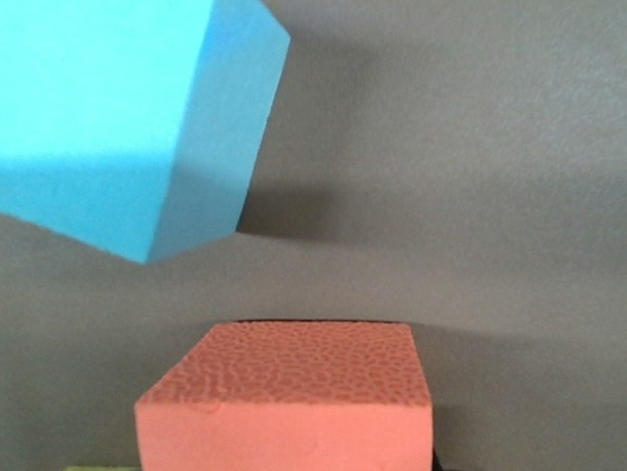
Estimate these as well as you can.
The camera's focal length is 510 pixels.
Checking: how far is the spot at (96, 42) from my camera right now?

3.9in

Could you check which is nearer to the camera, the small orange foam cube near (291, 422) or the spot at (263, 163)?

the small orange foam cube near (291, 422)

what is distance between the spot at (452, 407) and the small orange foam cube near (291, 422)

3.1in

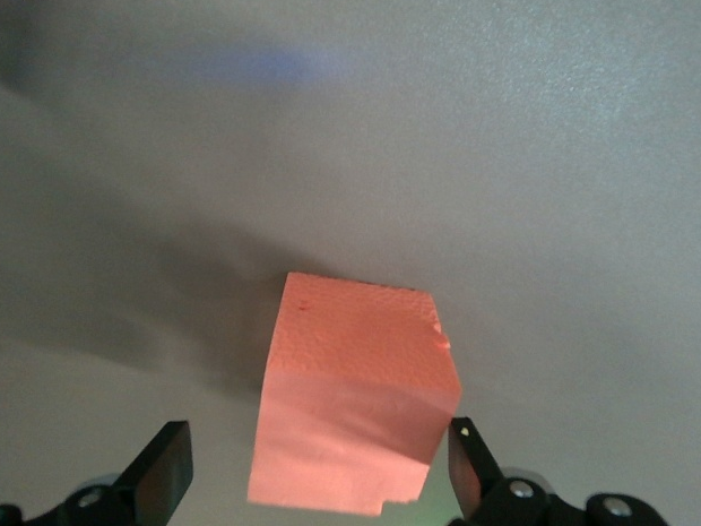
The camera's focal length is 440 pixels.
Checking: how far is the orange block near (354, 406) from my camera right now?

5.1in

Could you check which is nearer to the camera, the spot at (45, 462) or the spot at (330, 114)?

the spot at (330, 114)

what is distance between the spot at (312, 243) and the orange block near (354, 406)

2.6in

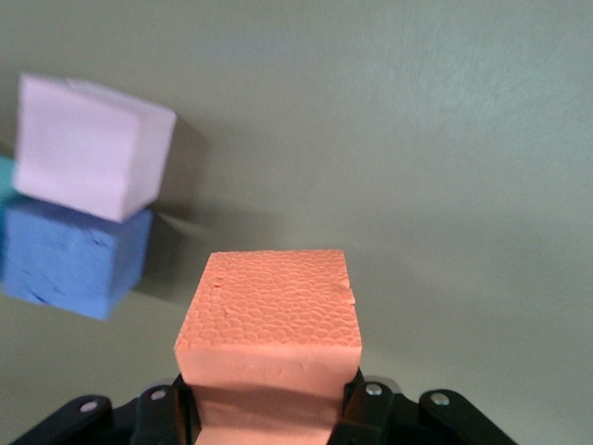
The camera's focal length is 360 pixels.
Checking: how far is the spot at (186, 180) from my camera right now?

9.9in

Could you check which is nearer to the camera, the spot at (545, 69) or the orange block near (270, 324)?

the orange block near (270, 324)

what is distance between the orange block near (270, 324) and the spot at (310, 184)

5.9in

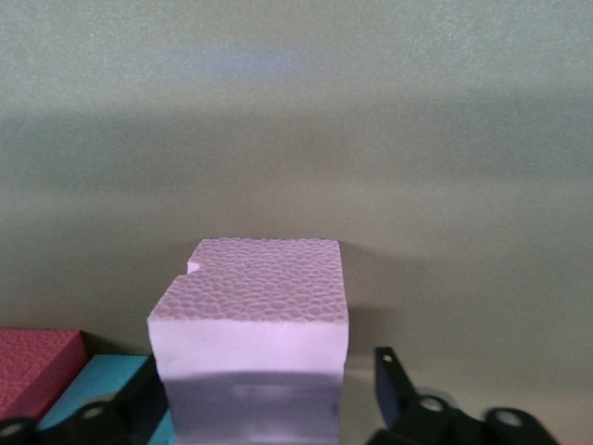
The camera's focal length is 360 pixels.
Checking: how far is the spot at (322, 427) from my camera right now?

4.7in

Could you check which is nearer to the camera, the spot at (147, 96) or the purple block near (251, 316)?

the purple block near (251, 316)

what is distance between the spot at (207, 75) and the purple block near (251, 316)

3.6in

